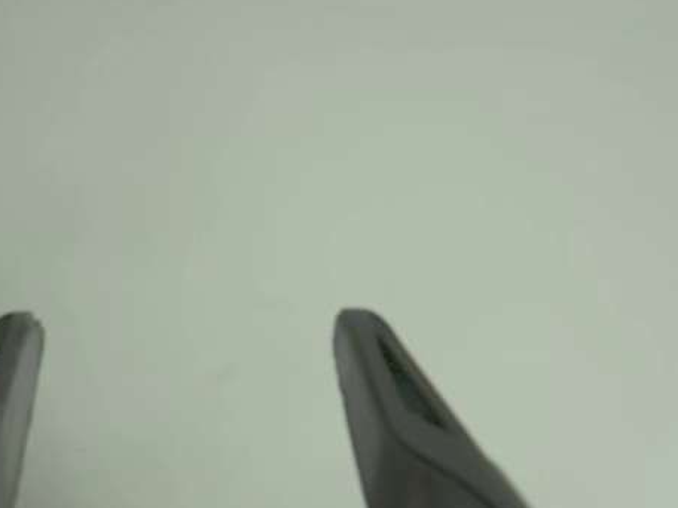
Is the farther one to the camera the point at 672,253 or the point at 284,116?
the point at 672,253

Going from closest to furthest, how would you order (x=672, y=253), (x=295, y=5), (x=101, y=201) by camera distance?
1. (x=295, y=5)
2. (x=101, y=201)
3. (x=672, y=253)

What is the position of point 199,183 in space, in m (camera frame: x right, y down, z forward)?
(-0.131, -0.068, 0.681)

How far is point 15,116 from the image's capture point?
0.62 m

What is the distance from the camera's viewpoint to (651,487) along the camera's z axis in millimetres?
953

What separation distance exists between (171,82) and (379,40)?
0.18m

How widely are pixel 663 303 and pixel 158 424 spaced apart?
55.2 cm

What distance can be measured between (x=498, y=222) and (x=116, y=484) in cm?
56.9

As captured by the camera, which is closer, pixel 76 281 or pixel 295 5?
pixel 295 5

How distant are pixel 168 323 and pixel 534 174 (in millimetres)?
385

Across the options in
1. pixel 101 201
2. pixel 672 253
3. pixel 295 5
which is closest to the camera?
pixel 295 5

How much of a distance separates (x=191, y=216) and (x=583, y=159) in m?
0.36

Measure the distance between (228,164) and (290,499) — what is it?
1.576 ft

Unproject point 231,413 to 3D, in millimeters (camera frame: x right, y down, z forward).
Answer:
(-126, 188, 847)

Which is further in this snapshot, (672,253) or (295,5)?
(672,253)

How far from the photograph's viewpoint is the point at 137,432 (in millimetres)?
854

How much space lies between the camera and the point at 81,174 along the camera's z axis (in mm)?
662

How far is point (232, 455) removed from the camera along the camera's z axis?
2.900 feet

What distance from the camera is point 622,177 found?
72.0 cm

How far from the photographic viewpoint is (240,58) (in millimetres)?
622

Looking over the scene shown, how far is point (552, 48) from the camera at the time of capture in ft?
2.12

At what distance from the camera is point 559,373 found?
2.768ft

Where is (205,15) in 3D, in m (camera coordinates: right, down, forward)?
(-0.110, -0.198, 0.598)
